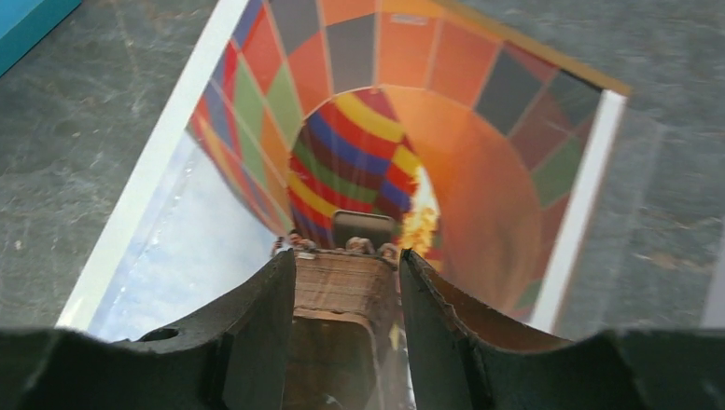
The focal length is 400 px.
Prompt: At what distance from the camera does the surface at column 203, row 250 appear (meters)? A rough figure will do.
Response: 0.25

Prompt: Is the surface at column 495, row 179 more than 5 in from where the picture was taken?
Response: Yes.

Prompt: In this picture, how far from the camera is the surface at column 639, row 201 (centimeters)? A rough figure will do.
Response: 31

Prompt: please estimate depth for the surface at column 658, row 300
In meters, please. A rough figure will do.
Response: 0.31

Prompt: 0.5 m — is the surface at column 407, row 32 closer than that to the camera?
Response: Yes.

